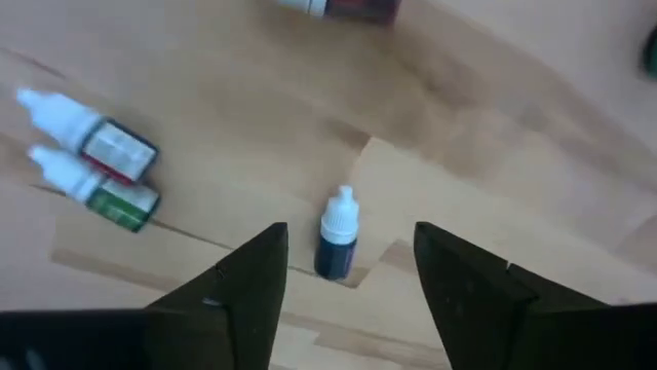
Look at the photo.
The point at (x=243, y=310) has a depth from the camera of 6.4 cm.
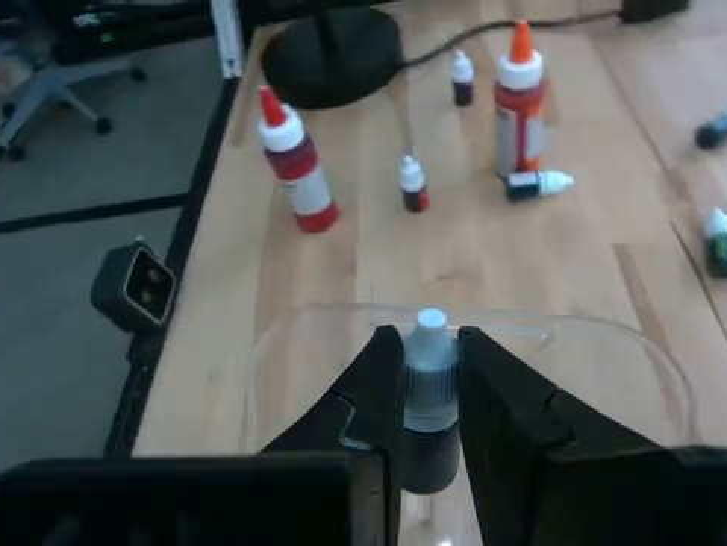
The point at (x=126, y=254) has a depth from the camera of 34.5 cm.
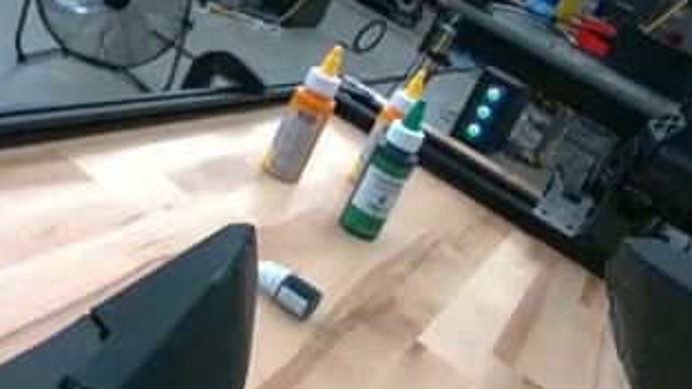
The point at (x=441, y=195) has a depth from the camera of 80.4 cm.
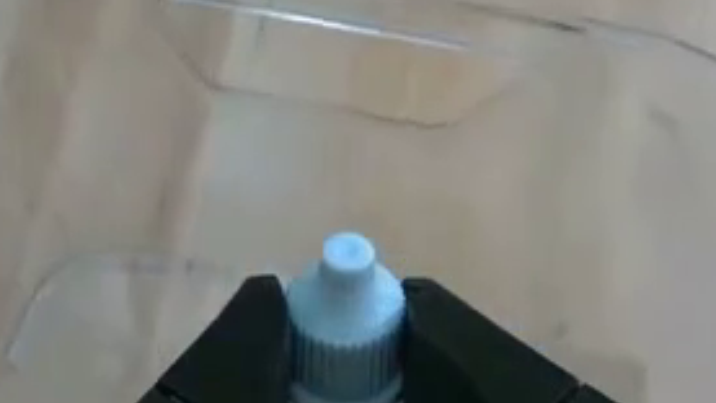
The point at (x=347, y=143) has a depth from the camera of 26.7 cm.
